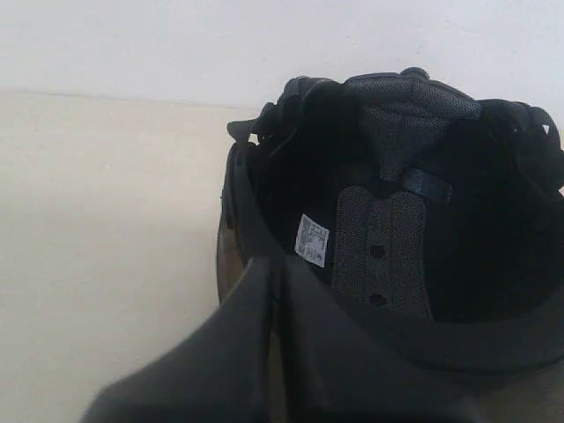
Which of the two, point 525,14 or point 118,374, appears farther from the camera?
point 525,14

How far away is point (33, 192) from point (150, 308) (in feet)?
0.668

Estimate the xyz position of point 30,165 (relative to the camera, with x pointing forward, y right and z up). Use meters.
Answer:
(0.482, -0.276, 0.030)

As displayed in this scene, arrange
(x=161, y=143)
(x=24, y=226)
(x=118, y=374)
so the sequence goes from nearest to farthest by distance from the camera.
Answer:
(x=118, y=374) → (x=24, y=226) → (x=161, y=143)

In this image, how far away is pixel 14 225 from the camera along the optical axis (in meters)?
0.397

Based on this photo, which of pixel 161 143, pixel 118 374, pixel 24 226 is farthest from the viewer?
pixel 161 143

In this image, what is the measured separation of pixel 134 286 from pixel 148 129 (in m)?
0.292

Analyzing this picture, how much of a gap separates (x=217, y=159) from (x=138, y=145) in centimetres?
10.1

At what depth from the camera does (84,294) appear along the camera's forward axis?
13.35 inches

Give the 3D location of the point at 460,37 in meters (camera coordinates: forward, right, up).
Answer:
(0.635, 0.261, 0.224)

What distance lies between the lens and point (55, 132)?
0.549 metres

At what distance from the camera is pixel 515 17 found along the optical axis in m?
0.620

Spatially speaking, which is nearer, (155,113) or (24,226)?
(24,226)

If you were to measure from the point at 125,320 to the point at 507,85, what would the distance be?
64.8 cm

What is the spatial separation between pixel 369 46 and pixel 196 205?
36.3cm

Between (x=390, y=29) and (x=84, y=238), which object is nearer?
(x=84, y=238)

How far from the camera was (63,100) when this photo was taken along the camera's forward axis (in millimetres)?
632

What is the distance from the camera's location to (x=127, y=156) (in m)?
0.521

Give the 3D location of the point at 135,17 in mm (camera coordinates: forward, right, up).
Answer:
(590, -196, 236)

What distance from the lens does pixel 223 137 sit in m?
0.594

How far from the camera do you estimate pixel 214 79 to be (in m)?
0.651

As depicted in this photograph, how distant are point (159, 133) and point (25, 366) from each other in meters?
0.353

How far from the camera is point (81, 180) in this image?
1.537 feet
